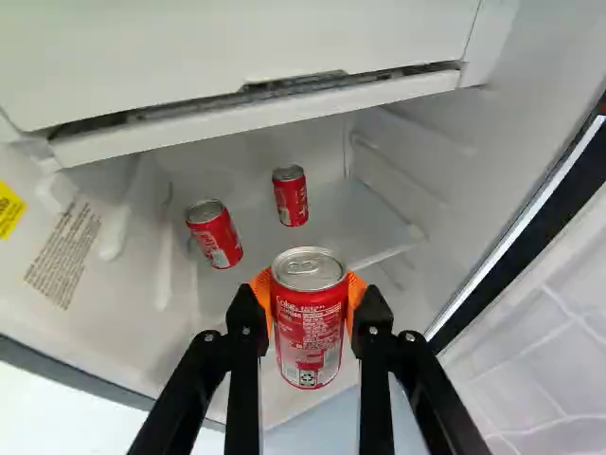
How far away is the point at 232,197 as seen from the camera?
1.575ft

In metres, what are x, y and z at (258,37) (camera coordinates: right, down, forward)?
(-0.032, -0.119, 0.133)

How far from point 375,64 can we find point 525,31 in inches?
5.94

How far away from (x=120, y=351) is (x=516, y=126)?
0.409 metres

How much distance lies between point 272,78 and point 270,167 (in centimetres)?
34.1

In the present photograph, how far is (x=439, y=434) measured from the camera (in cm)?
8.5

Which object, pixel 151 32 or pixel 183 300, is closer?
pixel 151 32

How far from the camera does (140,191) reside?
274 mm

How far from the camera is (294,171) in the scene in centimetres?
38.6

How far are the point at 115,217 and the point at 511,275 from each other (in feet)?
1.449

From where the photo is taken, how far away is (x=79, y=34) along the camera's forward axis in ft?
0.335

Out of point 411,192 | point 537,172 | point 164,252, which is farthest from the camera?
point 411,192

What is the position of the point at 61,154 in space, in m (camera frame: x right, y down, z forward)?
(-0.157, -0.052, 0.137)

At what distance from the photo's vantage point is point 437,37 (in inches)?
7.08

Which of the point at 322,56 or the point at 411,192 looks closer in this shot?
the point at 322,56

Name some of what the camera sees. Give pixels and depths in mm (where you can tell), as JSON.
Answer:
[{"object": "red cylindrical metal drink can", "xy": [310, 318]}, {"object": "pale shelf", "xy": [356, 219], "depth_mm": 446}]

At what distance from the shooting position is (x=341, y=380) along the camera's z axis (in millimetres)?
546

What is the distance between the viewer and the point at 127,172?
0.842 ft
